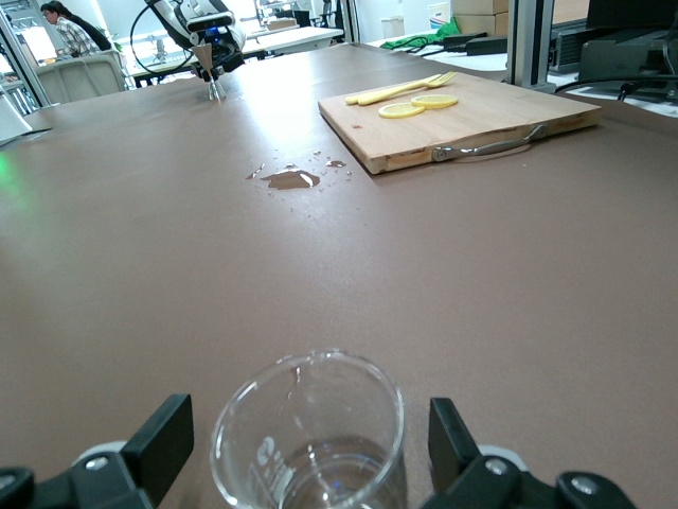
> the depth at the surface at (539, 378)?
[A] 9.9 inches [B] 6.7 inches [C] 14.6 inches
B
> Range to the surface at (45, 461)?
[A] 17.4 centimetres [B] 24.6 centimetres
A
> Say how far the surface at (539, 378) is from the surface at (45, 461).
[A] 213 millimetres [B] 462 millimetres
A
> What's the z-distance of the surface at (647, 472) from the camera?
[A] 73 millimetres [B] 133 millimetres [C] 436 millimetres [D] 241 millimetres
B
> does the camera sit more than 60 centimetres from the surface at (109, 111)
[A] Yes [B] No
A
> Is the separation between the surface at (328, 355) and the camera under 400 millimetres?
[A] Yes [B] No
A
